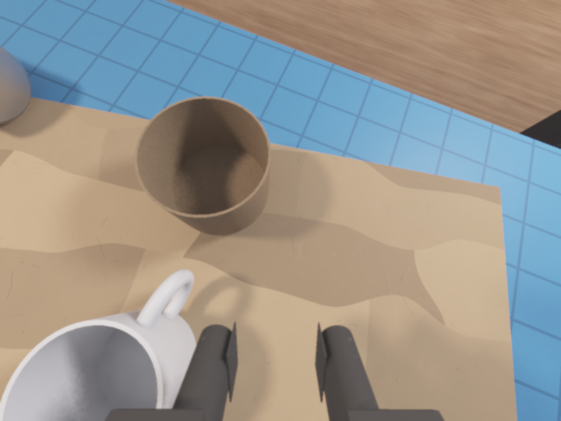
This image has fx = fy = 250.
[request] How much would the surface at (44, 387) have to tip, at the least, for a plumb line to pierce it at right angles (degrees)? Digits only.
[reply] 89
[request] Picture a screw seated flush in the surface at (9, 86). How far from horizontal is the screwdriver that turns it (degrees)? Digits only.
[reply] 0
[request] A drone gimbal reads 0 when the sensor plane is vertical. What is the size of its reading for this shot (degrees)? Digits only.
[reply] 74
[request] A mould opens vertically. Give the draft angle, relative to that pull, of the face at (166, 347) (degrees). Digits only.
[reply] 1
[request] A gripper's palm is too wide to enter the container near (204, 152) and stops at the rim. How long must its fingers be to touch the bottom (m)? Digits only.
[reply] 0.063
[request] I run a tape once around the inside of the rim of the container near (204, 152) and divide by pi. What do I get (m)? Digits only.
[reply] 0.082
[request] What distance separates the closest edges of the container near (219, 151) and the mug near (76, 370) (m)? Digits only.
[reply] 0.030
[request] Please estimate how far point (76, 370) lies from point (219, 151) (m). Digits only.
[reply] 0.187
